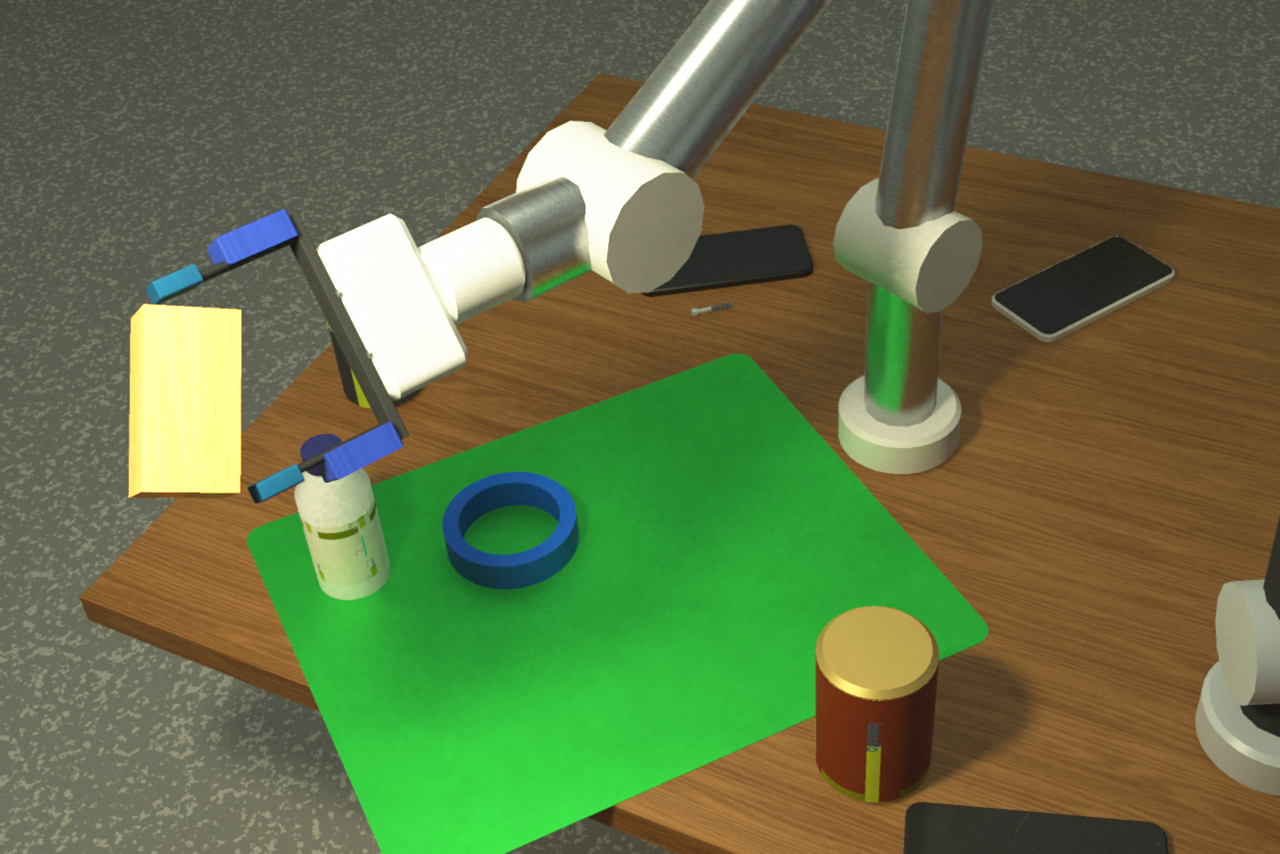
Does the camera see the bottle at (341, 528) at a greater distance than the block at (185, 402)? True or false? true
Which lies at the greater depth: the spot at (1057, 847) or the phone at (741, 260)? phone at (741, 260)
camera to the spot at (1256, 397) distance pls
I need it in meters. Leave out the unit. 1.31
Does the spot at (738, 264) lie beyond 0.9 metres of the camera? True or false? true
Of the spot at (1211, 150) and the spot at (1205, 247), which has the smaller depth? spot at (1205, 247)
